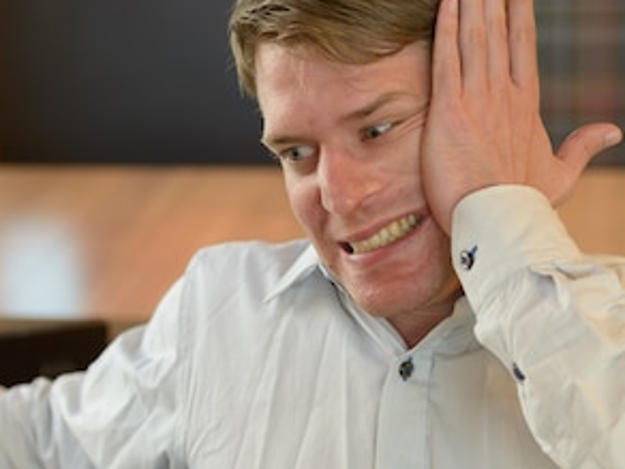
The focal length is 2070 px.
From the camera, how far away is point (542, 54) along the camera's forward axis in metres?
3.64

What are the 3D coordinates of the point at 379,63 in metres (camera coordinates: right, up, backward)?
(0.05, 0.12, -1.46)

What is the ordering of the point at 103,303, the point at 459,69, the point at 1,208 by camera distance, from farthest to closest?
the point at 1,208, the point at 103,303, the point at 459,69

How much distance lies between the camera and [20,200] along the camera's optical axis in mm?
3001

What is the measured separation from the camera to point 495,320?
139cm

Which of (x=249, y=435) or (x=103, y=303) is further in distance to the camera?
(x=103, y=303)

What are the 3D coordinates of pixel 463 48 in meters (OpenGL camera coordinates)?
(0.10, 0.13, -1.45)

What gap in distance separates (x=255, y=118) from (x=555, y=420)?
266 centimetres

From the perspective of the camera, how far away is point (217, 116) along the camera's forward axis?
13.1 ft

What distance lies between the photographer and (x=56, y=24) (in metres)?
4.04

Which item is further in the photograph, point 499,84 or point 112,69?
point 112,69

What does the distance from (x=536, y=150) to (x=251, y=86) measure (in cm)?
24

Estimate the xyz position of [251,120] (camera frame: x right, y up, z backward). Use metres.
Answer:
(-0.12, 0.22, -3.97)

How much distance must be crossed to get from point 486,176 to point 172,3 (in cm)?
261

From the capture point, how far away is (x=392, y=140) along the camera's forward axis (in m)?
1.48

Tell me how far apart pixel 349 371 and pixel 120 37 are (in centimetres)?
252

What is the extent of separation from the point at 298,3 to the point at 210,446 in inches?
14.2

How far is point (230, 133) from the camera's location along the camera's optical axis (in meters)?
4.00

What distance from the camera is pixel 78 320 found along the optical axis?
7.77ft

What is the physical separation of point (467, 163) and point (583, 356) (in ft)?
0.57

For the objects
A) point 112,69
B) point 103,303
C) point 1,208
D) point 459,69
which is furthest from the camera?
point 112,69

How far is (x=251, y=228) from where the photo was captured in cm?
276

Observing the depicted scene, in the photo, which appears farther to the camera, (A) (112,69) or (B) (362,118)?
(A) (112,69)
